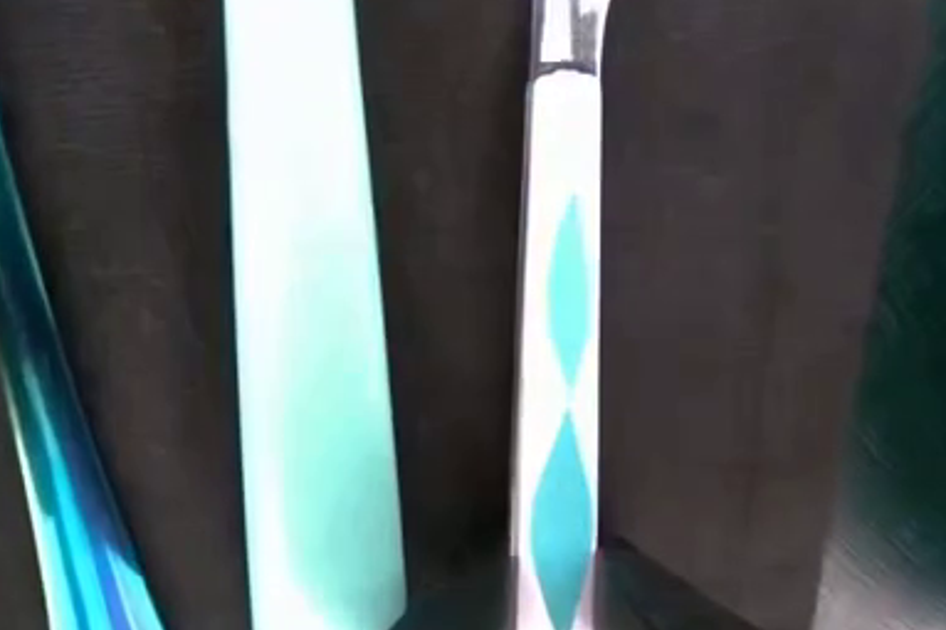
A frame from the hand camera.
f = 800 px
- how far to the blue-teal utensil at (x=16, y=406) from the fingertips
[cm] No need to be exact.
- 7 centimetres
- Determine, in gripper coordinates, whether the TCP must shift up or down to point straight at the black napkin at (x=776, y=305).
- up
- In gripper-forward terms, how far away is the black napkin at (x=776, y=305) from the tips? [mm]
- 16 millimetres
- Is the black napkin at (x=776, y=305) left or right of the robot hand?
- right
